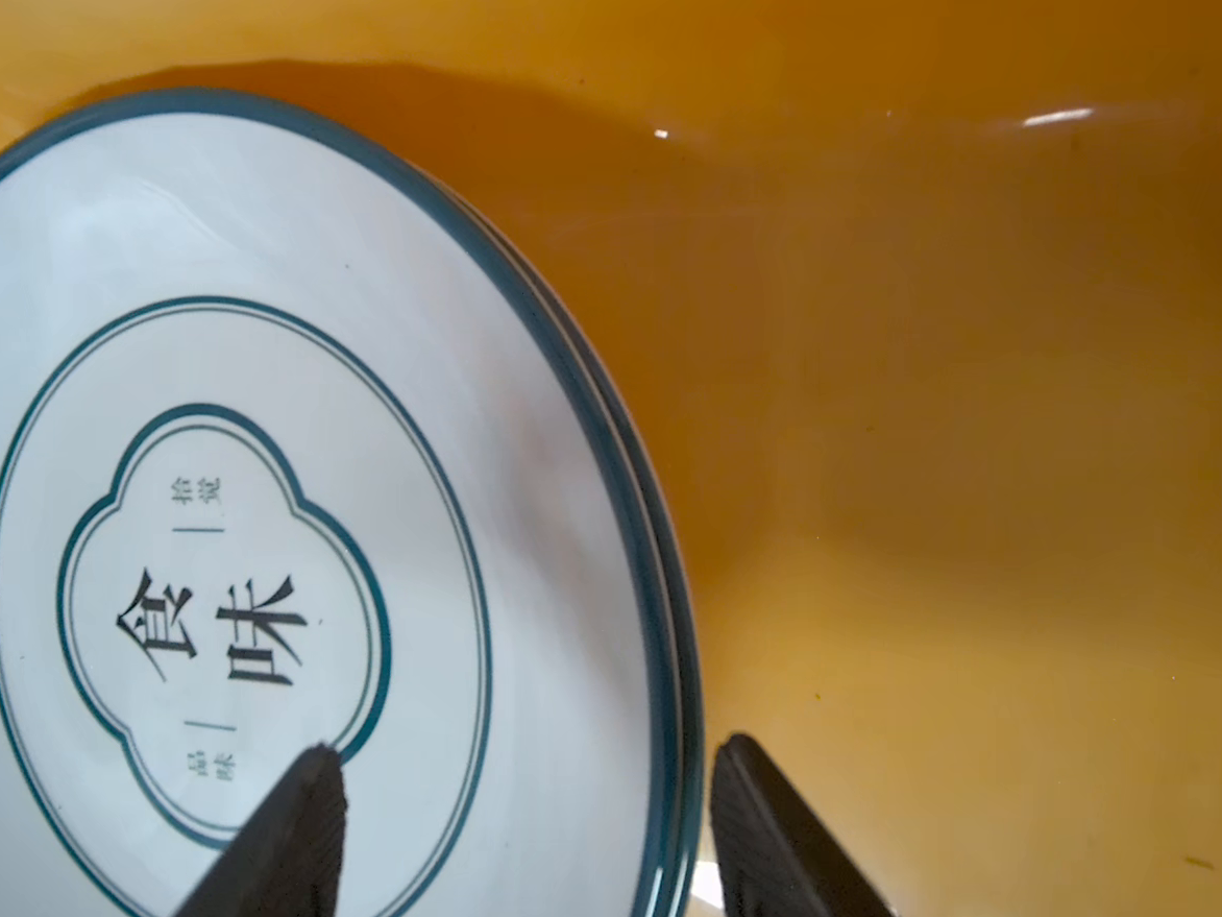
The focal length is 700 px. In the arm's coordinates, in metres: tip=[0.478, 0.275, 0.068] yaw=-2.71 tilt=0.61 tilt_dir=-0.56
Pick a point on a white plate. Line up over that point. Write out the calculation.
White plate: at (244, 493)
Going straight down, the gripper lands at: (573, 704)
Gap right in the picture ≈ -0.070 m
Gap up in the picture ≈ 0.030 m
Picture right, in the arm's axes = (cos(yaw), sin(yaw)) = (cos(-2.71), sin(-2.71)) = (-0.908, -0.418)
Picture up, in the arm's axes = (-sin(yaw), cos(yaw)) = (0.418, -0.908)
Move = gap right × picture right + gap up × picture up = -0.070 × (-0.908, -0.418) + 0.030 × (0.418, -0.908) = (0.076, 0.002) m
Target = tip + move = (0.478, 0.275) + (0.076, 0.002) = (0.554, 0.277) m
Distance to move = √(0.076² + 0.002²) = 0.076 m
Already lined up (within 0.02 m)? 0.076 ≥ 0.02, so no
